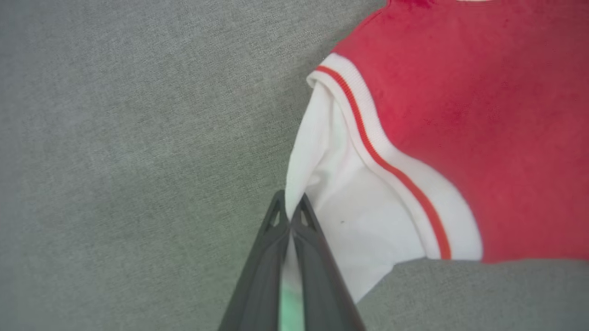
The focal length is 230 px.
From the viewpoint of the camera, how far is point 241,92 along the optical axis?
0.462 ft

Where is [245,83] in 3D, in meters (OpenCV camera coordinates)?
(-0.030, -0.047, 0.141)

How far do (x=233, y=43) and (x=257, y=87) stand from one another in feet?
0.11

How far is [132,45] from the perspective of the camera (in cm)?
14.8

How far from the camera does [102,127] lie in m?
0.15

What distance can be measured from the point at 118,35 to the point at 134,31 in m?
0.01

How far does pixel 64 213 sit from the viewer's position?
0.489 ft

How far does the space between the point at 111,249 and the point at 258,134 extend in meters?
0.13

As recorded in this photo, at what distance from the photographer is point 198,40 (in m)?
0.14

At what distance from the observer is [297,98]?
138 mm

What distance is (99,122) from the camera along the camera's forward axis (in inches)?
5.79

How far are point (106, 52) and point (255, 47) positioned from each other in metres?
0.11

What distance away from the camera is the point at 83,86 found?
0.492 ft

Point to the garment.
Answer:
[460,115]

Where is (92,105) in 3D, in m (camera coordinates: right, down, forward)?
(-0.137, -0.036, 0.148)
